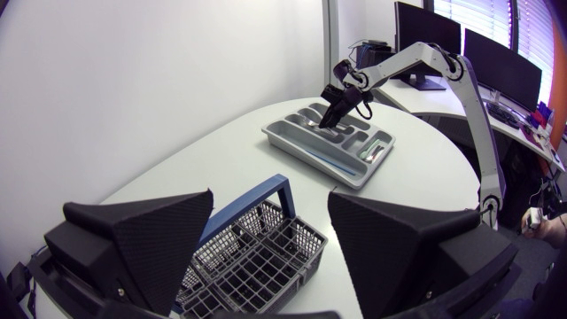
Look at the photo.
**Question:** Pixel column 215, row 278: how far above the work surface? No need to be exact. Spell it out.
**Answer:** One hundred twenty-four millimetres.

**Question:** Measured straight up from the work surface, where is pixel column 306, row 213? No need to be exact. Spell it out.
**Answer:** Zero millimetres.

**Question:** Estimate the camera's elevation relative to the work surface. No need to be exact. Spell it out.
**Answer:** Three hundred seventy-six millimetres.

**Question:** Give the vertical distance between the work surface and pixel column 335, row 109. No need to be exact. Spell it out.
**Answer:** One hundred twenty-four millimetres.

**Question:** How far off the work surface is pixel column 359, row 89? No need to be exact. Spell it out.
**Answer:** One hundred ninety-seven millimetres.

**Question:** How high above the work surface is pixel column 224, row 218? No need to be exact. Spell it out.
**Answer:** Two hundred eighteen millimetres.

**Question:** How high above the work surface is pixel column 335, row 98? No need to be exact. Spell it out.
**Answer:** One hundred fifty-nine millimetres.

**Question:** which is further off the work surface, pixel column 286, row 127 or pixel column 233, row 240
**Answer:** Pixel column 233, row 240.

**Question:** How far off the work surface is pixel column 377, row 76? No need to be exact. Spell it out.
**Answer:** Two hundred forty-four millimetres.

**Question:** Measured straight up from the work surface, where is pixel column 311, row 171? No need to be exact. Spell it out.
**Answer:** Zero millimetres.

